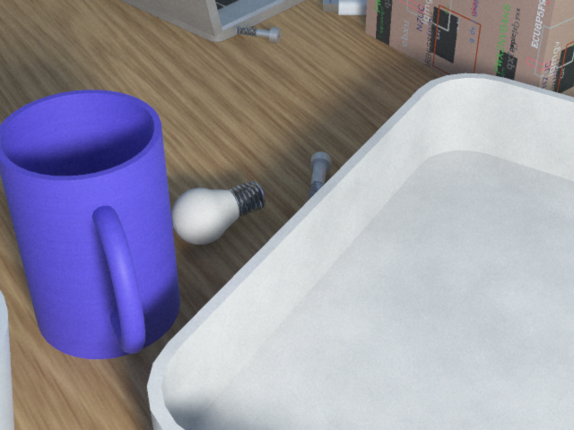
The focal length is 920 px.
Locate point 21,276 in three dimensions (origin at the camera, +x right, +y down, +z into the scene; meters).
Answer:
(-0.137, 0.032, 0.477)

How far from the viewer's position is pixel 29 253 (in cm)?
40.3

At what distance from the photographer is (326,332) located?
44.0cm

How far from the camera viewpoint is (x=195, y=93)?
2.033 ft

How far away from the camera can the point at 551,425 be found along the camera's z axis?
0.40m

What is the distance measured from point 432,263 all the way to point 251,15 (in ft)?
0.96

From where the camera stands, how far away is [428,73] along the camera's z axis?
2.102 feet

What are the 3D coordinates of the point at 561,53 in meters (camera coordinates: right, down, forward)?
(0.173, -0.102, 0.570)

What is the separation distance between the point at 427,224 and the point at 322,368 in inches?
4.79

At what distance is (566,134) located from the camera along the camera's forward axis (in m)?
0.52

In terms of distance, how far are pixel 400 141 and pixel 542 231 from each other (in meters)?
0.09

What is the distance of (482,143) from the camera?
554 mm

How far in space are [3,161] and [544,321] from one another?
26.2 centimetres

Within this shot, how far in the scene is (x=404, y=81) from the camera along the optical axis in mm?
632

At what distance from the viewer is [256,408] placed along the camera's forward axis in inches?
15.91

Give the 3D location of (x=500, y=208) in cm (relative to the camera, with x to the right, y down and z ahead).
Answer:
(12.1, -0.4, 51.5)
